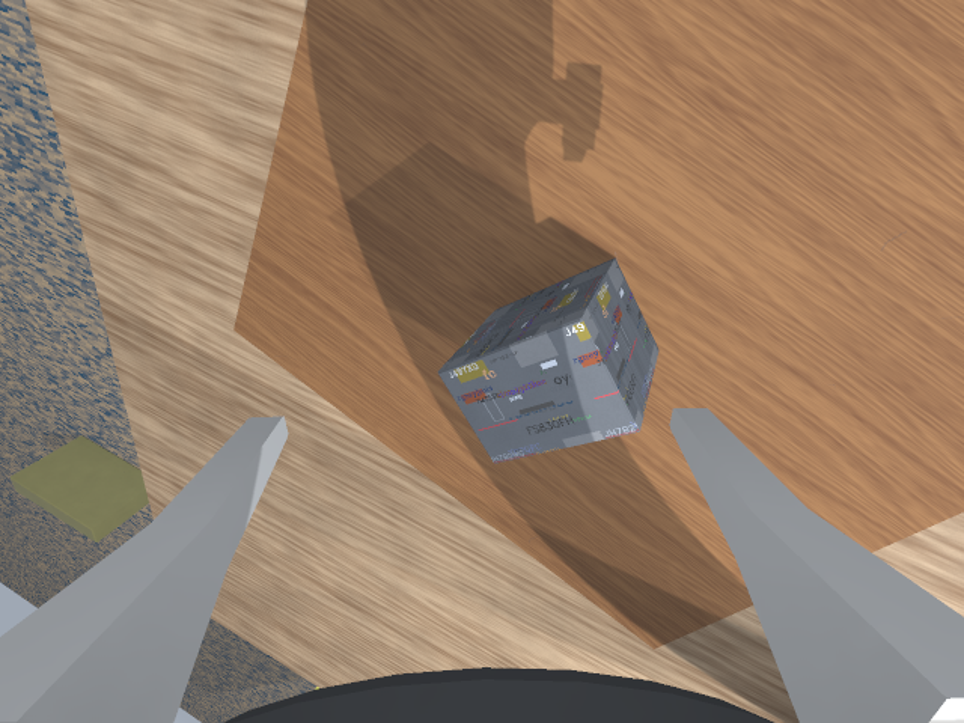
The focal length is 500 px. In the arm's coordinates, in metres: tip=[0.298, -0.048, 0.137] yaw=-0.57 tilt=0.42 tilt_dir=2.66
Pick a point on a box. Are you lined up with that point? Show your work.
Box: at (556, 368)
Going straight down, the gripper lands at: (608, 233)
Gap right in the image ≈ -0.003 m
Gap up in the image ≈ -0.032 m
Image right, in the arm's axes = (cos(yaw), sin(yaw)) = (cos(-0.57), sin(-0.57)) = (0.842, -0.540)
Image up, in the arm's axes = (-sin(yaw), cos(yaw)) = (0.540, 0.842)
Move = gap right · image right + gap up · image up = -0.003 · (0.842, -0.540) + (-0.032) · (0.540, 0.842) = (-0.020, -0.025) m
New position = tip + move = (0.298, -0.048) + (-0.020, -0.025) = (0.278, -0.073) m
Distance to move = √((-0.020)² + (-0.025)²) = 0.032 m
Lined up (within 0.02 m)? 0.032 ≥ 0.02, so no
